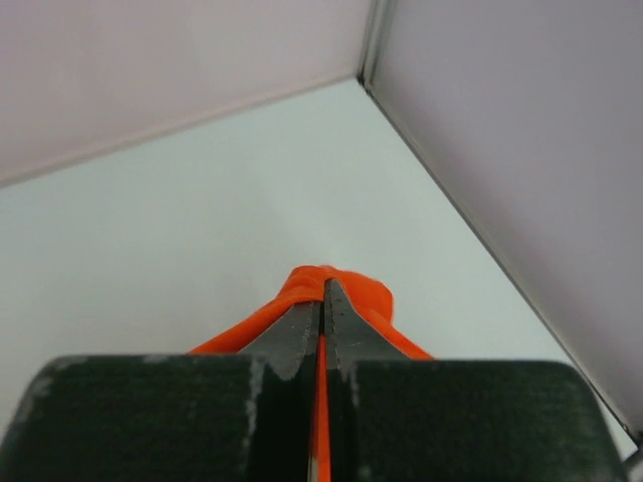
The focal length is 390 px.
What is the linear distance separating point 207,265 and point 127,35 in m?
0.315

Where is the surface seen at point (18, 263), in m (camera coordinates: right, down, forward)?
(-0.405, 0.025, 0.512)

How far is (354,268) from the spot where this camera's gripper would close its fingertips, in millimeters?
406

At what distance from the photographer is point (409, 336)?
515mm

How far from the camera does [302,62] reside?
67.8 cm

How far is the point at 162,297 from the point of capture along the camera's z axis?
508 millimetres

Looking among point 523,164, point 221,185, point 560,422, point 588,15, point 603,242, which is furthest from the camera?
point 221,185

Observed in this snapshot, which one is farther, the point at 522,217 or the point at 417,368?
the point at 522,217

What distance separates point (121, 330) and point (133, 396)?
51.9cm

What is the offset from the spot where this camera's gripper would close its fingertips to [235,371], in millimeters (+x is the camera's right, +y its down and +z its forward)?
(-7, -6, -116)

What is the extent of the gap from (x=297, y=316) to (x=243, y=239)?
1.534 feet

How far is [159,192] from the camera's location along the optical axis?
22.92 inches

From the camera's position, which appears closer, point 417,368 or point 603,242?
point 417,368

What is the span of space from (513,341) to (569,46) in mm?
361

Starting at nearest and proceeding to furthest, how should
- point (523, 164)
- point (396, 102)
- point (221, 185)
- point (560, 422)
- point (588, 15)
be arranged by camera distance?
point (560, 422)
point (588, 15)
point (523, 164)
point (221, 185)
point (396, 102)

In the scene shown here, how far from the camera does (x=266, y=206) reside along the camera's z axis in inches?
23.13

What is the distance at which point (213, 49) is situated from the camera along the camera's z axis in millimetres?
576

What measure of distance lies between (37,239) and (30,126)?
157 mm

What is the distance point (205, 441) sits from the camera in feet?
0.099

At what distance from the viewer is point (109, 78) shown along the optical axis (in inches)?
21.04

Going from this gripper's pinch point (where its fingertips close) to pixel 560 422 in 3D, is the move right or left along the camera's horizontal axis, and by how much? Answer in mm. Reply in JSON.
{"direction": "right", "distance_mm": 20}

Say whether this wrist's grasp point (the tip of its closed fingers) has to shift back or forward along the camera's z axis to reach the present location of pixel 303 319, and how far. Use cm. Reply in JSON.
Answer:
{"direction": "back", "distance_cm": 4.8}

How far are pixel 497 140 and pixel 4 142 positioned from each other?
68.8 cm

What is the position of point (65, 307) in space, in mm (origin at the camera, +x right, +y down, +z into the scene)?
(-328, 80, 490)

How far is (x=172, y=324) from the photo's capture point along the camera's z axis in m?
0.493

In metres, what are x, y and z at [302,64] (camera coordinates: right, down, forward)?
(-0.040, -0.312, 0.680)

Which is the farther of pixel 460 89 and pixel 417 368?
pixel 460 89
